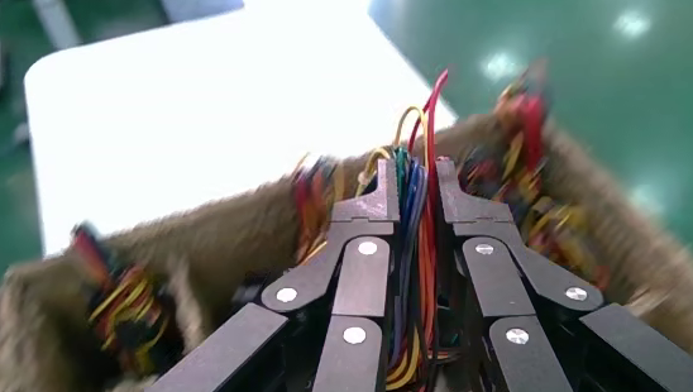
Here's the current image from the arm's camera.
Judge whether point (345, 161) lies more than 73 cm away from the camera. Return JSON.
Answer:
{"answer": false}
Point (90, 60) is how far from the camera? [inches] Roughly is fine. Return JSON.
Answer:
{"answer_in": 34}
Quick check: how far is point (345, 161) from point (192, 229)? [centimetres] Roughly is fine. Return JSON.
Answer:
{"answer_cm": 11}
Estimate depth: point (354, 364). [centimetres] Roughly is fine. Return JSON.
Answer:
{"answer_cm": 8}
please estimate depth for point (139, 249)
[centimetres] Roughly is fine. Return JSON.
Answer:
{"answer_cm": 35}
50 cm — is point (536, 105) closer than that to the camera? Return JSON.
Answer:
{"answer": true}
